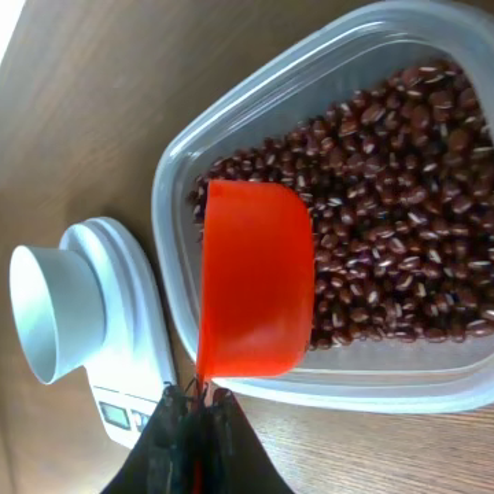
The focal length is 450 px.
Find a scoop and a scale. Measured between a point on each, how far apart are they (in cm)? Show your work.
Scoop: pixel (257, 288), depth ≈ 9.3 cm
Scale: pixel (122, 351), depth ≈ 36.8 cm
Difference in the image plane ≈ 11.2 cm
Depth difference = 36.8 − 9.3 = 27.5 cm
Total distance = √(difference in the image plane² + depth difference²) = √(11.2² + 27.5²) = 29.7 cm
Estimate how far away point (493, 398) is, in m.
0.11
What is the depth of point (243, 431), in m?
0.07
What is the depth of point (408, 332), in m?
0.16
